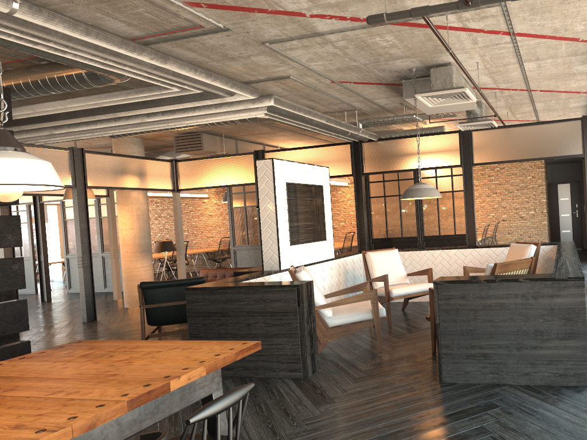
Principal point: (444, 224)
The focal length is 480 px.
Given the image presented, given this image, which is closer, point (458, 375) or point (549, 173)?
point (458, 375)

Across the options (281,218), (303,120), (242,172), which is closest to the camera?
(281,218)

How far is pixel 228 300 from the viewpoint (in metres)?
4.29

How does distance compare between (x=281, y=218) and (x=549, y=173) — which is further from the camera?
(x=549, y=173)

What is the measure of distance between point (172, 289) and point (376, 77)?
3.50 meters

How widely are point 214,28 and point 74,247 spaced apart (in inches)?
403

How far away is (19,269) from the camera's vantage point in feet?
14.2

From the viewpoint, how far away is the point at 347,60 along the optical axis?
5.23 meters

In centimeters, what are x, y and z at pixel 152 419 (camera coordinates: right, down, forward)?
(-109, 73, 178)

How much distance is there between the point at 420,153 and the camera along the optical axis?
817cm

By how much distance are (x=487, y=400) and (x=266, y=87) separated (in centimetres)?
478

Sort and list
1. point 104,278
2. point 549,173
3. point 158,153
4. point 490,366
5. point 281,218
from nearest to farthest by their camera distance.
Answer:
point 490,366 → point 281,218 → point 158,153 → point 104,278 → point 549,173

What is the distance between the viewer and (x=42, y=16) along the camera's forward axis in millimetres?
2951

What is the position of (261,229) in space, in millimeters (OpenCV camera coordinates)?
(-2124, 54, 5515)

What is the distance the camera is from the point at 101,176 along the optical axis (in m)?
7.91

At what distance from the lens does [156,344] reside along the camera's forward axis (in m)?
2.42

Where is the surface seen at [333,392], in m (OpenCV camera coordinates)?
(-0.88, 1.33, 3.76)

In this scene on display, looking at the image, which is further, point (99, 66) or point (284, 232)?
point (284, 232)

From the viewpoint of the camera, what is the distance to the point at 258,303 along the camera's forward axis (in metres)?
4.21

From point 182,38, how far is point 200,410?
3.83 meters

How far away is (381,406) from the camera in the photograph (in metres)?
3.43

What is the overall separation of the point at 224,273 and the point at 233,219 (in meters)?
2.31

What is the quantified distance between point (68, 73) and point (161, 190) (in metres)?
5.07
